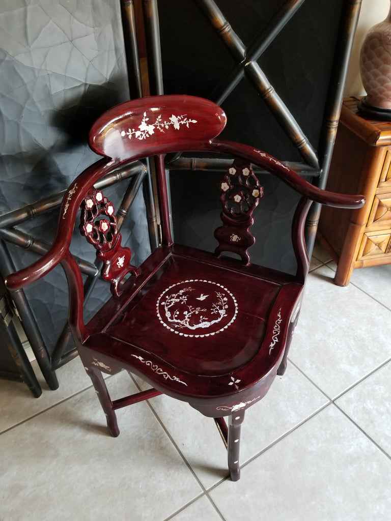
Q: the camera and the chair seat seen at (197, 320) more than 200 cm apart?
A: no
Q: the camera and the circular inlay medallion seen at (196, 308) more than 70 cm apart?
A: yes
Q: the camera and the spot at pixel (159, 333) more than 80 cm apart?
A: yes
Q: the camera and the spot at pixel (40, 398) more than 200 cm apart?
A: no
